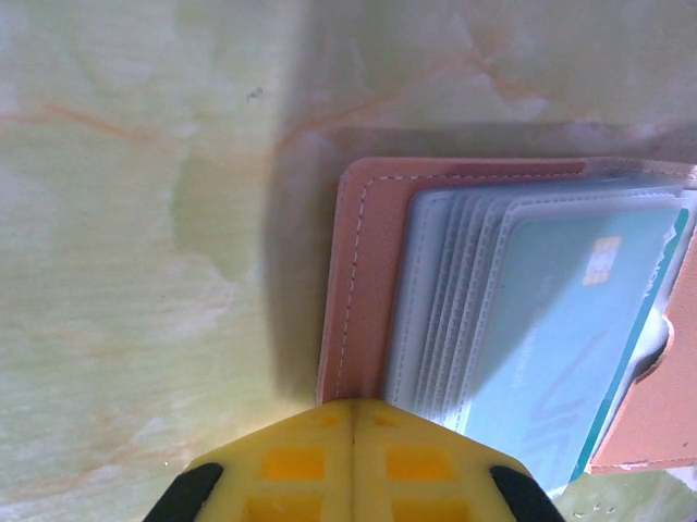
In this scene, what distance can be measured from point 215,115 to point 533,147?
2.61 inches

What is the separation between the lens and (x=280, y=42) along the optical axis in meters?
0.061

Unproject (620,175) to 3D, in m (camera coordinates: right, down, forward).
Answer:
(0.064, -0.020, 0.100)

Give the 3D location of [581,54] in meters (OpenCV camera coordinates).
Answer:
(0.048, -0.043, 0.088)

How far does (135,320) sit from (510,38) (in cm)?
8.1

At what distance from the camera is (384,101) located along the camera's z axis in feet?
0.234

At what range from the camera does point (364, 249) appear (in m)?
0.075

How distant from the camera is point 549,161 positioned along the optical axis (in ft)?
0.295

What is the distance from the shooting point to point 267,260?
0.238 feet

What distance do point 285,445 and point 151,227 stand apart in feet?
0.134

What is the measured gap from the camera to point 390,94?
0.071 m

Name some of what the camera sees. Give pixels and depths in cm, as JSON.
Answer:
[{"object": "teal card", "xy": [567, 326], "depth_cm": 9.2}, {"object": "card holder", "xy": [365, 283], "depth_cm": 7.8}]

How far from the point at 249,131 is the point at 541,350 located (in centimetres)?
7.4

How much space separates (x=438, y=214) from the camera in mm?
74

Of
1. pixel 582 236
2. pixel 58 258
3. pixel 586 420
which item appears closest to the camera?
pixel 58 258

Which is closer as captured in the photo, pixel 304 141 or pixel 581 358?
pixel 304 141

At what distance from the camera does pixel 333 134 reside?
70 mm
